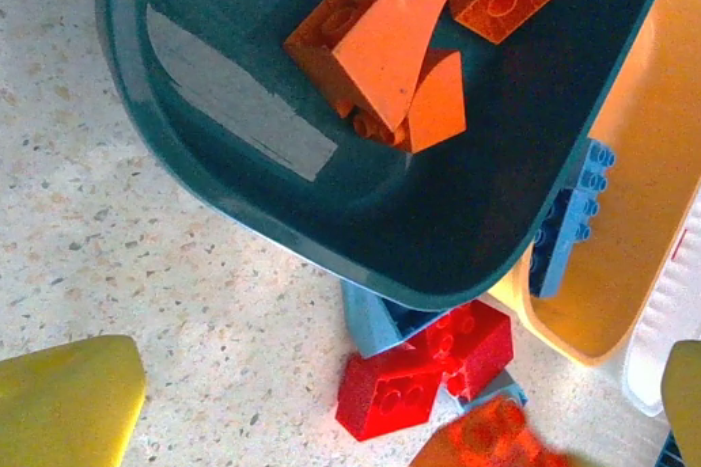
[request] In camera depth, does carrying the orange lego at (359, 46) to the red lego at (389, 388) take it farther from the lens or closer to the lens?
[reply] farther
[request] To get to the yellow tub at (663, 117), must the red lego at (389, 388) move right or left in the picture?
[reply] right
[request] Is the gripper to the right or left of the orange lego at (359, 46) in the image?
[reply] right
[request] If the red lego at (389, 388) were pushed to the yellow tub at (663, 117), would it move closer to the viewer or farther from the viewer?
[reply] farther
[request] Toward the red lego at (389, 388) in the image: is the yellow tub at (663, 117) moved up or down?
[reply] down
